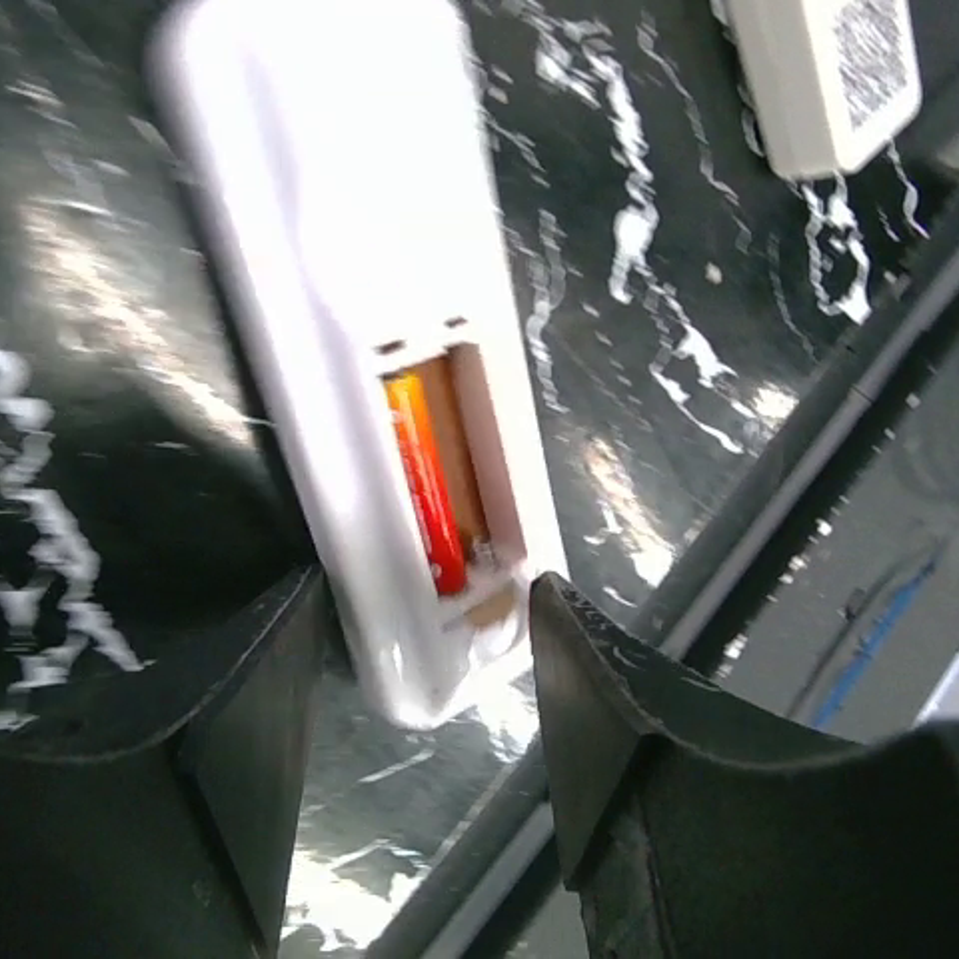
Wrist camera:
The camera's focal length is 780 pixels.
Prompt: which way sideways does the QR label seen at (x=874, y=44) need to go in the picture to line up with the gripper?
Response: Left.

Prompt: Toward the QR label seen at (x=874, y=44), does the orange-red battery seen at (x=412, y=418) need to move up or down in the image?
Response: Up.

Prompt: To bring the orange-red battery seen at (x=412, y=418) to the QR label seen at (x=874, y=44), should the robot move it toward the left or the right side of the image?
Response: Right.

